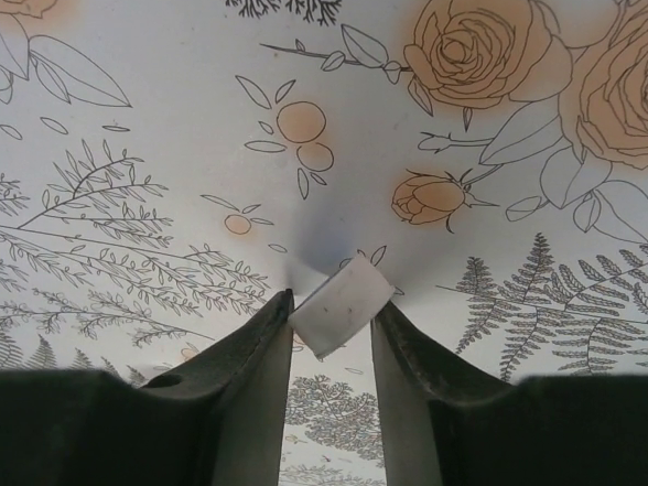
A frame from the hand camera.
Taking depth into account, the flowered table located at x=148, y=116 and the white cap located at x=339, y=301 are 7.2 centimetres apart.
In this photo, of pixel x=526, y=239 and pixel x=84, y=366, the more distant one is pixel x=84, y=366.
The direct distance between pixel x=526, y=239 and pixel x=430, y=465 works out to 7.9 centimetres.
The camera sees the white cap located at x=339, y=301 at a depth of 12.3 centimetres.
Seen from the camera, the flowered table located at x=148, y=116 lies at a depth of 11.5 centimetres.
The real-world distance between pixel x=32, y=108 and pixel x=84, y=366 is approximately 15.0 centimetres.
